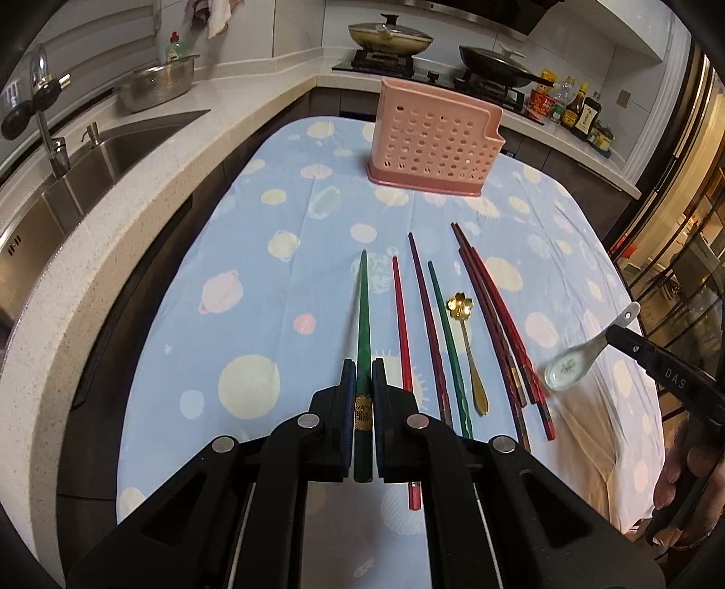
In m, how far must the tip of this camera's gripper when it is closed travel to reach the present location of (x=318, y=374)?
0.093

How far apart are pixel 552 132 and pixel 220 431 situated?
114.5 centimetres

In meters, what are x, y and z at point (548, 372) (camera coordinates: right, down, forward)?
(0.188, 0.079, 0.230)

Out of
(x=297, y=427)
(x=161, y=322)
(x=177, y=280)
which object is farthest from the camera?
(x=177, y=280)

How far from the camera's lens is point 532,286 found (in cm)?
30.2

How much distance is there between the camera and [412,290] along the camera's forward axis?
10.70 inches

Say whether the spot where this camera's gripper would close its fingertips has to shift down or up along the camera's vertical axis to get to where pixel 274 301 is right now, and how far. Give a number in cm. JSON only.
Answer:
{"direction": "up", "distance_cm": 2.8}

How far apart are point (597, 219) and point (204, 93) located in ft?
4.842

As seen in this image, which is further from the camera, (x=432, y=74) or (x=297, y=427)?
(x=432, y=74)

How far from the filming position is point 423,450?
68 millimetres

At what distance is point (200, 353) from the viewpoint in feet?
0.667

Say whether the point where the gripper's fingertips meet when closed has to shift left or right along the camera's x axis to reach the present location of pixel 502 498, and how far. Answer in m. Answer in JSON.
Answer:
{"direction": "right", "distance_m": 0.033}

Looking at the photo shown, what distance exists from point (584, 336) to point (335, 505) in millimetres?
333

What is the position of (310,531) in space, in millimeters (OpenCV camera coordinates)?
(-37, 165, 139)

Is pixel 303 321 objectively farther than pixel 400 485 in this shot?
Yes

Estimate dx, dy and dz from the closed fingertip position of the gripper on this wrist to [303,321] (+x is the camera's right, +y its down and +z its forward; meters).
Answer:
(-0.051, -0.011, 0.105)

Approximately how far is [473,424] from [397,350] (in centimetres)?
9.2

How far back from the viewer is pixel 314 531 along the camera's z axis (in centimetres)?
14.0

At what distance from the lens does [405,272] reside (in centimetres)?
28.4

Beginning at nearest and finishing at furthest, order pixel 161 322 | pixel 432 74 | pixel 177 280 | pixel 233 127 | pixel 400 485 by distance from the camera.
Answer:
pixel 400 485 < pixel 161 322 < pixel 177 280 < pixel 233 127 < pixel 432 74

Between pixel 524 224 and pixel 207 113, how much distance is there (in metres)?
0.594

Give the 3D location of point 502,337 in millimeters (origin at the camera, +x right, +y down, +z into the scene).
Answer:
(137, 43, 248)

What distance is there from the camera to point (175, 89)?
0.464m

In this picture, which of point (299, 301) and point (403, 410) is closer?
point (403, 410)

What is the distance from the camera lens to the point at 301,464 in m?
0.061

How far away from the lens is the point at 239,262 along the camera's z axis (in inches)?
10.27

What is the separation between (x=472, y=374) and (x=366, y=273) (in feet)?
0.448
